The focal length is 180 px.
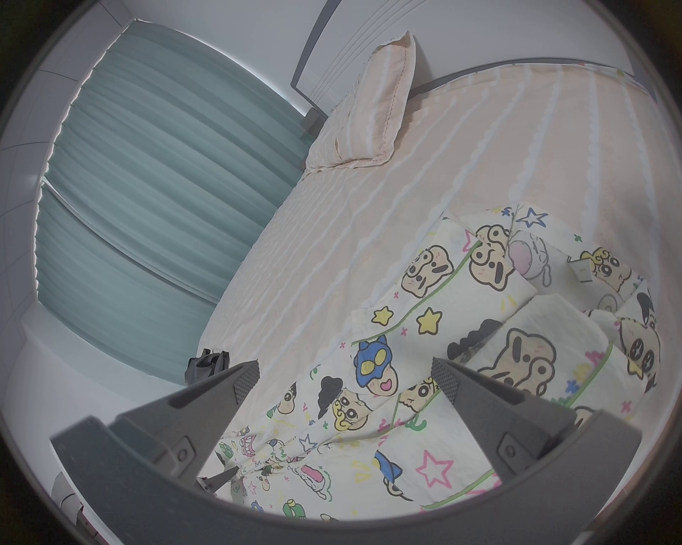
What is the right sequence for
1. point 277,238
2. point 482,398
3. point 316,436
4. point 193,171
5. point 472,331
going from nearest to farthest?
point 482,398, point 472,331, point 316,436, point 277,238, point 193,171

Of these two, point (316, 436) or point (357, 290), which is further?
point (357, 290)

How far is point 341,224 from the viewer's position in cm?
35.9

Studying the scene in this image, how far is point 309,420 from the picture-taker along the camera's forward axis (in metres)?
0.179

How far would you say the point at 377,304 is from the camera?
0.192m

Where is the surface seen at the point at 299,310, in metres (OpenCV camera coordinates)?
(-0.074, 0.068, 0.320)

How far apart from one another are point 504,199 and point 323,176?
629 millimetres

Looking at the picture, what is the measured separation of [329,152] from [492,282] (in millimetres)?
633

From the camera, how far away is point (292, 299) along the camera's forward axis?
0.358 metres

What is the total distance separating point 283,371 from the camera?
26.7 centimetres

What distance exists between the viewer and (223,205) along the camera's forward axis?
1223mm

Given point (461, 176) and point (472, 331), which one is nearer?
point (472, 331)

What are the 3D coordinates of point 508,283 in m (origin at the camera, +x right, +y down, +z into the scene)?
(0.116, 0.007, 0.100)

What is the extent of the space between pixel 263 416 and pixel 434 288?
322 mm

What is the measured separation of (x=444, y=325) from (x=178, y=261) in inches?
71.06

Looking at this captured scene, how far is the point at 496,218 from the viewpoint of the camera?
121mm

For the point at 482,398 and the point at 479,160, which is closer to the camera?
the point at 482,398

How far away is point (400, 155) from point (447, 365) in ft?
1.281

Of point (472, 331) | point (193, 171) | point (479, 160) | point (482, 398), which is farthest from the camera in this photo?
point (193, 171)

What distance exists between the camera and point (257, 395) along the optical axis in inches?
11.41

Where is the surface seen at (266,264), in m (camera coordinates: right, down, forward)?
(-0.267, -0.029, 0.635)

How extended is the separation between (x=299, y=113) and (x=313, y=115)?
0.255 m

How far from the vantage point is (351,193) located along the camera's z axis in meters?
0.394
